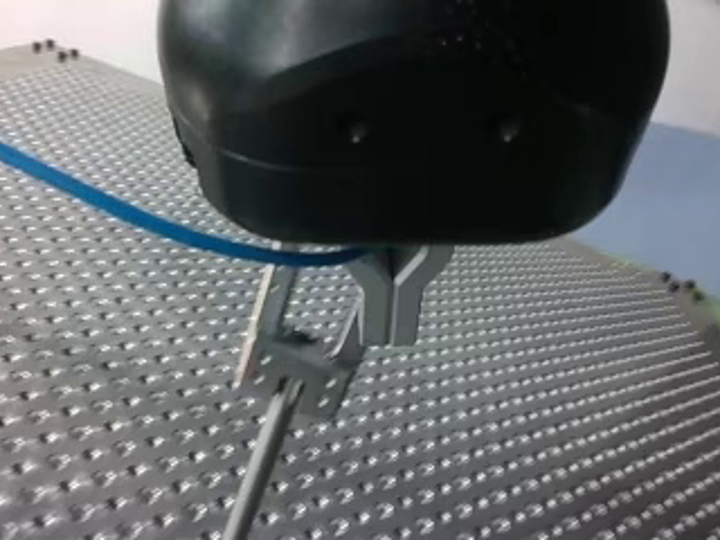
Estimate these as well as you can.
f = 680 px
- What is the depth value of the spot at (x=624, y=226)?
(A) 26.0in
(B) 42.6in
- B
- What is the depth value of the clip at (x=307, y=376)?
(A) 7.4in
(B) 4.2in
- A
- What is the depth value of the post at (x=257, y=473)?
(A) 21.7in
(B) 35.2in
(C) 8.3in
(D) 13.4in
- C
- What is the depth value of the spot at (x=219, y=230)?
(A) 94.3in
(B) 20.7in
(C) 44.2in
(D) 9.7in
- B
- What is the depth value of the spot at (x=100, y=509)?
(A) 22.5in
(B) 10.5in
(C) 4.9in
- B
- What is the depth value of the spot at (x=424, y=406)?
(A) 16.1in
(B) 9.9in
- A
